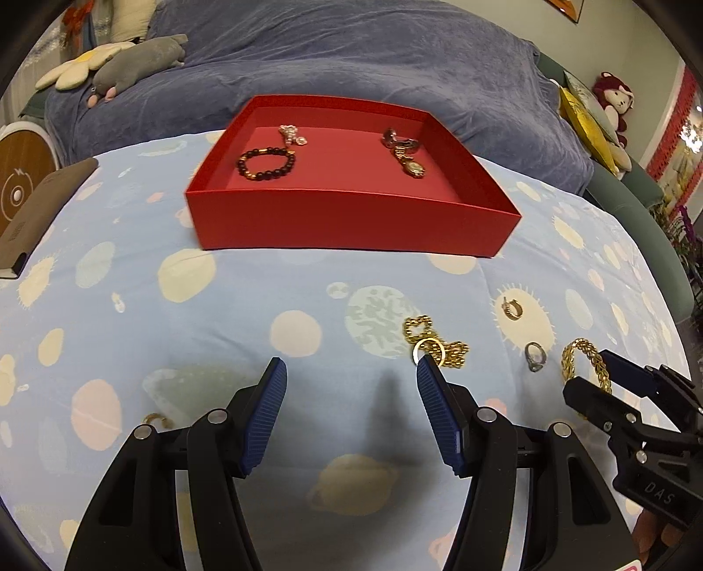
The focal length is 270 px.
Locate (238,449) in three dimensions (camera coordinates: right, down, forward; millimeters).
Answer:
(-33, 44, 64)

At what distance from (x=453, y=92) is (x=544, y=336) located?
35.68 inches

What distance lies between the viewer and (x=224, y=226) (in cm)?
15.9

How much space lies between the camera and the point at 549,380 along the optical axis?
0.511 ft

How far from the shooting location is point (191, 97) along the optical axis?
51.4 cm

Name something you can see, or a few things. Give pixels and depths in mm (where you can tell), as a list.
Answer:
- bead bracelet (266, 163)
- red box (351, 219): 169 mm
- watch (406, 151): 303 mm
- gold chain (436, 346)

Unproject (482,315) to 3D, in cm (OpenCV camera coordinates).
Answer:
(9.3, 1.5, 18.0)

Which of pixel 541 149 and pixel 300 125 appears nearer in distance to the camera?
pixel 300 125

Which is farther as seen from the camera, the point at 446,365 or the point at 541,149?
the point at 541,149

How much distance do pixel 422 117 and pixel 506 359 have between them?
1.086ft

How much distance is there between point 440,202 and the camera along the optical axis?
163 mm

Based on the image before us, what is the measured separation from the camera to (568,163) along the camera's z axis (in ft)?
2.44

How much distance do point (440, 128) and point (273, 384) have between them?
13.24 inches

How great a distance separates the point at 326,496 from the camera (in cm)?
10.2

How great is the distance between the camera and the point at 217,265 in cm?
16.7

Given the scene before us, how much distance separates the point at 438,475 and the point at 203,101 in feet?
2.93

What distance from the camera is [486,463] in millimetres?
55

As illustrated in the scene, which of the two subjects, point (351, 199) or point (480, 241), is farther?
point (480, 241)
